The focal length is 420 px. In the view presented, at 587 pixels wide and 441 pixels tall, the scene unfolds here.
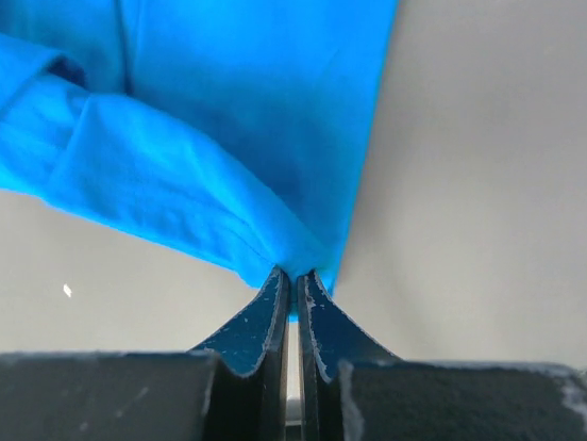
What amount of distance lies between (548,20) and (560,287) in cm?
11.9

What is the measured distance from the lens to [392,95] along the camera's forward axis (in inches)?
7.08

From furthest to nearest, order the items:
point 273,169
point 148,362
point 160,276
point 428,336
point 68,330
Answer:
point 68,330
point 160,276
point 428,336
point 273,169
point 148,362

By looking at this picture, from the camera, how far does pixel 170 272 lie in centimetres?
26.6

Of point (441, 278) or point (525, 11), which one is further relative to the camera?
point (441, 278)

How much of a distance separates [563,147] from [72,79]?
0.219 meters

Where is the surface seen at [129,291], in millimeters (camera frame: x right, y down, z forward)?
(-111, 48, 285)

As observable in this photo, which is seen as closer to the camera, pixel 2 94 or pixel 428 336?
pixel 2 94

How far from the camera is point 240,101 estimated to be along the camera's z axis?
0.637 feet

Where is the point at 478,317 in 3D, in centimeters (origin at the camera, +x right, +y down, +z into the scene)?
(9.6, 5.1, 21.3)

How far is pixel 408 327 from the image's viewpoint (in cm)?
22.9

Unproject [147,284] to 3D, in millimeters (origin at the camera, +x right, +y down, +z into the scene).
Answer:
(-96, 42, 277)

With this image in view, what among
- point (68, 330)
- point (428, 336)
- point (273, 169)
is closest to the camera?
point (273, 169)

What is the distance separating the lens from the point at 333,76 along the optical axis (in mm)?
178

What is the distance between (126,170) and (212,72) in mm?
60

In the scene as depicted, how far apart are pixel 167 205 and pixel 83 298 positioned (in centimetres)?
17.7

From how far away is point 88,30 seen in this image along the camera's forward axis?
0.668 ft

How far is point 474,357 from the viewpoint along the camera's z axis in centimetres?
22.4

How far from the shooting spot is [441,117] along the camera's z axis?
0.178 metres

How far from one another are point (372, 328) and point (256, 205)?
0.397 feet

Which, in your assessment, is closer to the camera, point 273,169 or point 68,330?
point 273,169

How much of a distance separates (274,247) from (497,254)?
0.377 ft

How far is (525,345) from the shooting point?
21.2 cm
